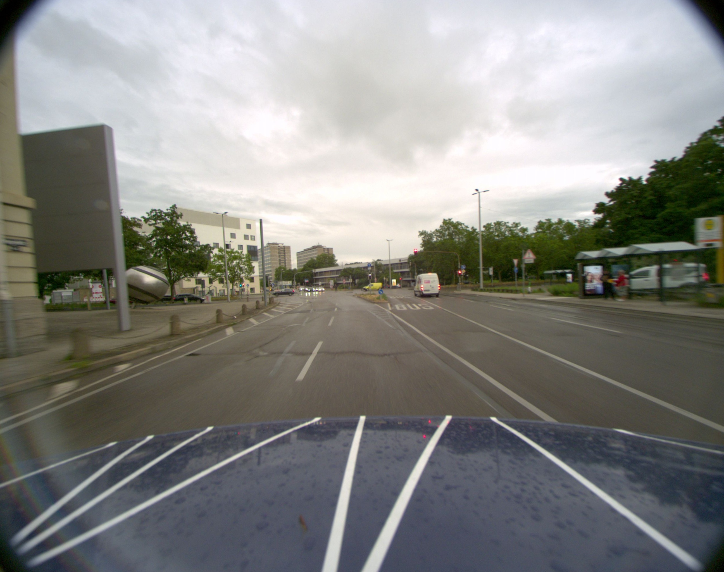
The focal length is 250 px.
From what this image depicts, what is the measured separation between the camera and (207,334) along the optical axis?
9660 millimetres

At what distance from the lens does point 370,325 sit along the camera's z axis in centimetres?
1061

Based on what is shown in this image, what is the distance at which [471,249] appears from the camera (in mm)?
53507

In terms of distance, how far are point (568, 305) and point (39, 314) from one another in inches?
829

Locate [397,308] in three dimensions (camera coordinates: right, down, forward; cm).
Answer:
(233, 136, 1734)

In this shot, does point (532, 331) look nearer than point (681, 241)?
Yes

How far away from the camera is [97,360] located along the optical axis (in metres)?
6.17

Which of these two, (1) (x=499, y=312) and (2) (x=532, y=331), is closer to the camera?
(2) (x=532, y=331)

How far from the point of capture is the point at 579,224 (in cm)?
6046

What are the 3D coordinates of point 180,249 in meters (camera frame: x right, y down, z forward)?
(-25.99, -5.58, 36.10)

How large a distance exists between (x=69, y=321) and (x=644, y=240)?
178ft

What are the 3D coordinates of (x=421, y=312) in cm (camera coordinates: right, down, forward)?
(321, 135, 1420)

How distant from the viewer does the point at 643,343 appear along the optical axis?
654 centimetres

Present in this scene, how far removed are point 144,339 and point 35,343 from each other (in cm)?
249

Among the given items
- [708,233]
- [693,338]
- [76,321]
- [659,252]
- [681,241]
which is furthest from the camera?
[681,241]

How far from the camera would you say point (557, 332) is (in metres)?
8.18

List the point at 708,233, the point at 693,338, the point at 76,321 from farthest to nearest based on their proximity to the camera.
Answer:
the point at 76,321 → the point at 708,233 → the point at 693,338

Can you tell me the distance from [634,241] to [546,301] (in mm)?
26727

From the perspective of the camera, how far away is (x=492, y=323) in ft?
33.5

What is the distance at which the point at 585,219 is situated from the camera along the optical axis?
61636mm

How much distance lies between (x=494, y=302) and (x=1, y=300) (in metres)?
22.9

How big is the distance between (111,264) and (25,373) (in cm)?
591

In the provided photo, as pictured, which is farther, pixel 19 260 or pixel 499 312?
pixel 499 312
